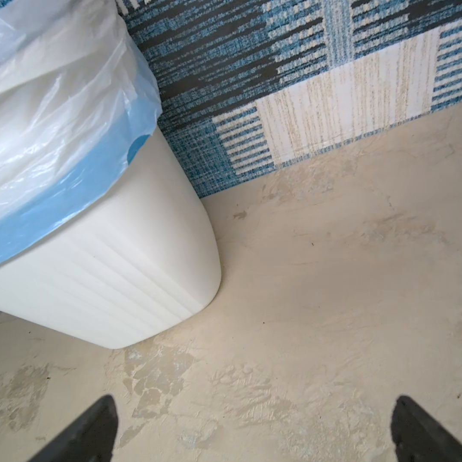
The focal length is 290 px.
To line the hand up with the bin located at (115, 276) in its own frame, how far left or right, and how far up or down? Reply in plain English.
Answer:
The gripper should go 12.7 cm to the left and 5.1 cm down.
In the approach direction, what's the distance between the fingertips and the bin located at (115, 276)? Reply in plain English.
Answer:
17.2 cm or so.
